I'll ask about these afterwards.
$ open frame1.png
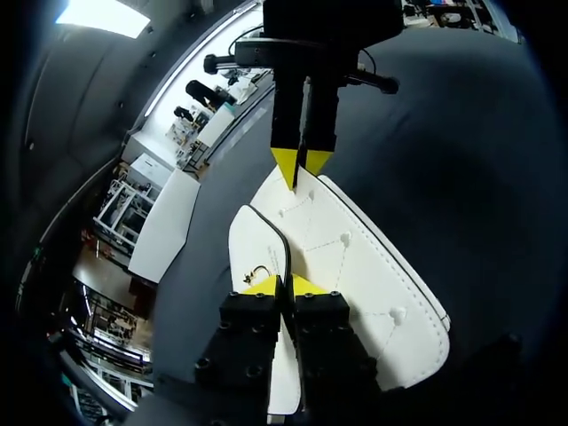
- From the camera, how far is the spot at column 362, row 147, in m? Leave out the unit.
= 0.204
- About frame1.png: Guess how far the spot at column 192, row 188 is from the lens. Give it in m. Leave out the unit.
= 0.740
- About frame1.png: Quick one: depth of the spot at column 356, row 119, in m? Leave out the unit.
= 0.238
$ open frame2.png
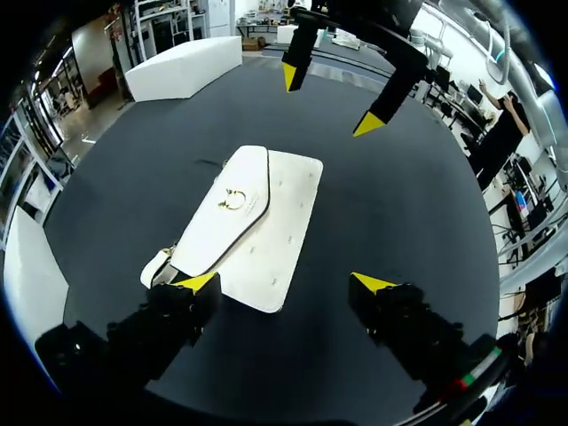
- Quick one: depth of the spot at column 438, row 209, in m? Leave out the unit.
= 0.307
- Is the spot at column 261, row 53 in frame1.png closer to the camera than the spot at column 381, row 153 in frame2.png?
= Yes.
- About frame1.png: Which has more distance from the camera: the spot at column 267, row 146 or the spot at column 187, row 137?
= spot at column 187, row 137
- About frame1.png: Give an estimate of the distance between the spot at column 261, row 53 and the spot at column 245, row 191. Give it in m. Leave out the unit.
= 0.297
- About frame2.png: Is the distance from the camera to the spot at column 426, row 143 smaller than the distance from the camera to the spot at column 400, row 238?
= No.
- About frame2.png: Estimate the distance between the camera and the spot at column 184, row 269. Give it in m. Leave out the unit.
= 0.173
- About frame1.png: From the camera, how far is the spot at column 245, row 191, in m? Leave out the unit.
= 0.378
